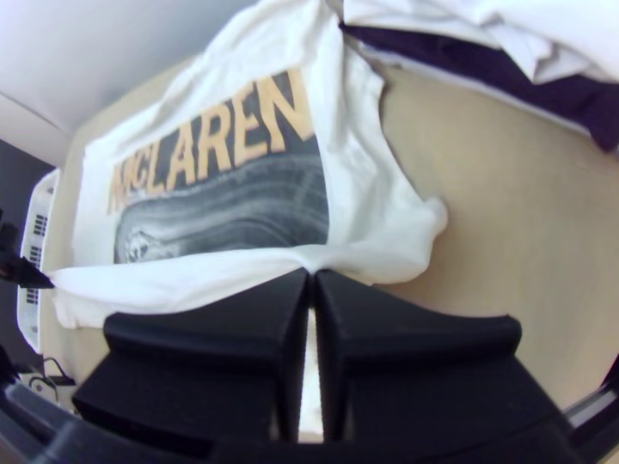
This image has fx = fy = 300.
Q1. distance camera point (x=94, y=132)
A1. That's 57.3cm.

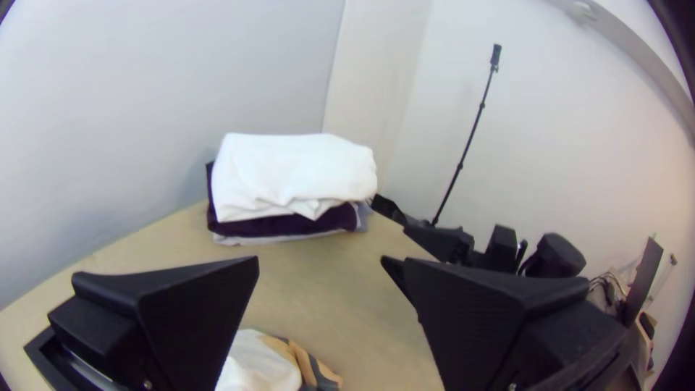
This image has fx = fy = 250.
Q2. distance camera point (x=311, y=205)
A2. That's 43.5cm.

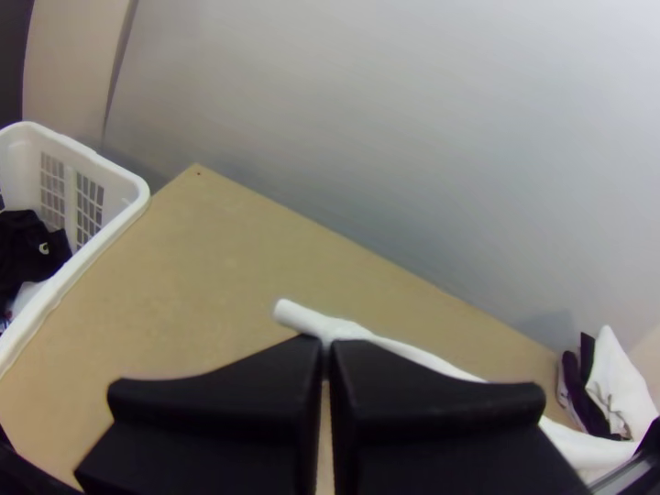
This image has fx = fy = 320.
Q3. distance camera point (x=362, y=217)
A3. That's 67.7cm.

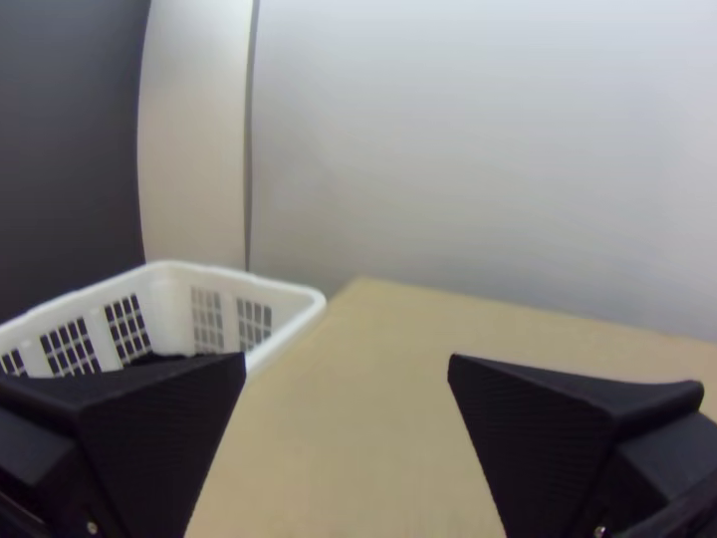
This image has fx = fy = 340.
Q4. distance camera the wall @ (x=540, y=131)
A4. That's 54.8cm.

